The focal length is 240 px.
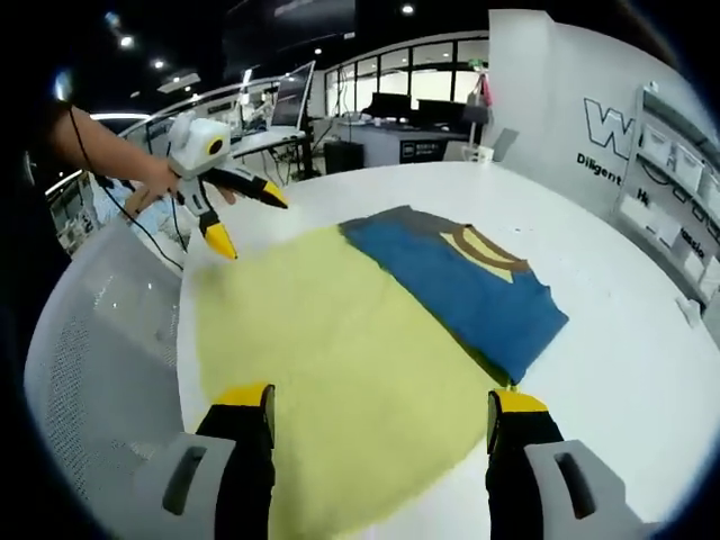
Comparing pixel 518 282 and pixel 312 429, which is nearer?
pixel 312 429

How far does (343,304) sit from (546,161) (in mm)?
2628

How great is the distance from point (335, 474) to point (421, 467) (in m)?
0.063

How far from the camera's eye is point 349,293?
0.899 ft

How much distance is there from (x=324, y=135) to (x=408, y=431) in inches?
193.78

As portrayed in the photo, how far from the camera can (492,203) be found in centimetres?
51.4

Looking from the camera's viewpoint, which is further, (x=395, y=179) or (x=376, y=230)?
(x=395, y=179)

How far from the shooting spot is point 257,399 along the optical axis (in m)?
0.083

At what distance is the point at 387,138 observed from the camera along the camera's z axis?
2003 mm

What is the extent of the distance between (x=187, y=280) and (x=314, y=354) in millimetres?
260

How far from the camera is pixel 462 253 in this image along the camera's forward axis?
0.333 m

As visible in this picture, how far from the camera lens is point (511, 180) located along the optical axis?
728 mm

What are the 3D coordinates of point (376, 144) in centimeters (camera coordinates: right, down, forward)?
(2.2, -140.3, 216.5)

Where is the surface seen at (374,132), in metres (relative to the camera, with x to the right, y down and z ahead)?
(-0.001, -1.531, 2.109)

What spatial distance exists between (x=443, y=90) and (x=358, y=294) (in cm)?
411.6

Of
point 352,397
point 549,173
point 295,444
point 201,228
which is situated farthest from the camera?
point 549,173

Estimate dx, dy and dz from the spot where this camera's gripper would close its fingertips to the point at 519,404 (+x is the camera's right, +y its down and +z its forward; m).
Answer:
(0.051, -0.002, -0.049)

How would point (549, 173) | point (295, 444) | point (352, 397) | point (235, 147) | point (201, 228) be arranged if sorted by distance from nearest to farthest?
1. point (295, 444)
2. point (352, 397)
3. point (201, 228)
4. point (235, 147)
5. point (549, 173)

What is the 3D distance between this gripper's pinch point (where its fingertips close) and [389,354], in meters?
0.086

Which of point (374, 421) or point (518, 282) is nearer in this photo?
point (374, 421)

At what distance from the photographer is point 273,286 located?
0.280m

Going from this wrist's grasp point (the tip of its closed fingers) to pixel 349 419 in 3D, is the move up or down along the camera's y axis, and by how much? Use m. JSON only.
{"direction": "down", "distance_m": 0.054}

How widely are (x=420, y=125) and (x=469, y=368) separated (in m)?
2.788

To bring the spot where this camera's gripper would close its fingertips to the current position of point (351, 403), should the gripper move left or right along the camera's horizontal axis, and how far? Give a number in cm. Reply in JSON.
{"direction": "left", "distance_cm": 3.0}

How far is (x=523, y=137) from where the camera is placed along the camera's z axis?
1.745 meters

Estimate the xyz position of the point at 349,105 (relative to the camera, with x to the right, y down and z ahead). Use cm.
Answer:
(-60.4, -427.7, 461.9)

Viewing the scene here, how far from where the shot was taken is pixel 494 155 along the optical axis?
5.772 feet
